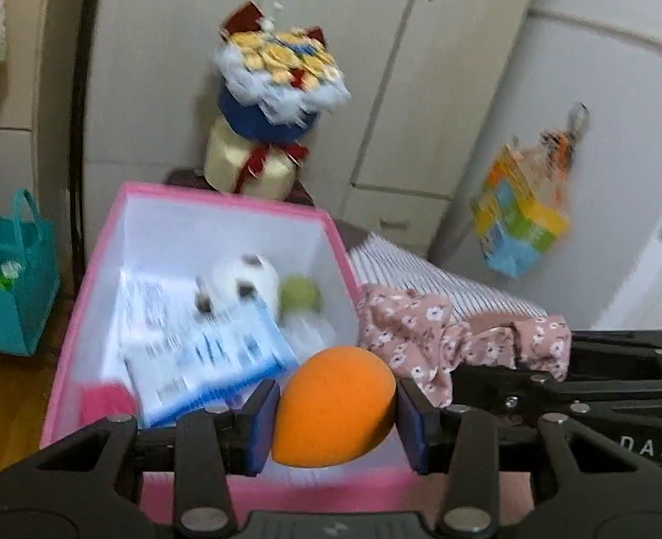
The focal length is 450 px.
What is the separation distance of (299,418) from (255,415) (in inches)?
0.87

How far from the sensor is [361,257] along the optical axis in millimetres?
597

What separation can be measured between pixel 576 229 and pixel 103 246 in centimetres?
91.1

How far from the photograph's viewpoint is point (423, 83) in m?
1.07

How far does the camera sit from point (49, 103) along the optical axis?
3.161 ft

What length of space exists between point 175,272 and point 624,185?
2.743 feet

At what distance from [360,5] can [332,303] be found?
819mm

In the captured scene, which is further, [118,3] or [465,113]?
[465,113]

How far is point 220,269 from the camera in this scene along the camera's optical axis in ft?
1.31

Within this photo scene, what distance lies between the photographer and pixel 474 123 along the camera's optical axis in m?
1.19

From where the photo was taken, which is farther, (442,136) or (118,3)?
(442,136)

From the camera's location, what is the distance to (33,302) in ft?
2.74

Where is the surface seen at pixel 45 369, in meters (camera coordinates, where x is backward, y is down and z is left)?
(-0.997, 0.258, 0.760)

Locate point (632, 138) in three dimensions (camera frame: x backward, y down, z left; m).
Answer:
(-0.736, -0.274, -0.615)

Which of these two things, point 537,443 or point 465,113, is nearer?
point 537,443

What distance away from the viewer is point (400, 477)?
0.22 m

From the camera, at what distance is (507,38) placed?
3.430ft
